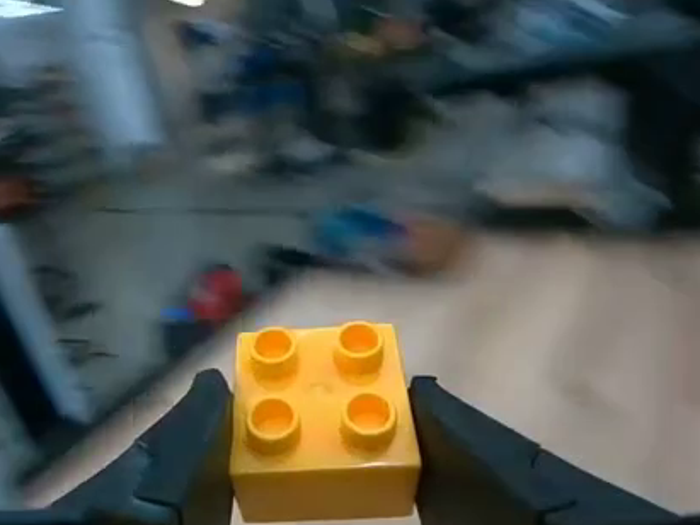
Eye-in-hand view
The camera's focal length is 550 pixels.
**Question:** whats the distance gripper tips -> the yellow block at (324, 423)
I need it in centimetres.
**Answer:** 1.4 centimetres

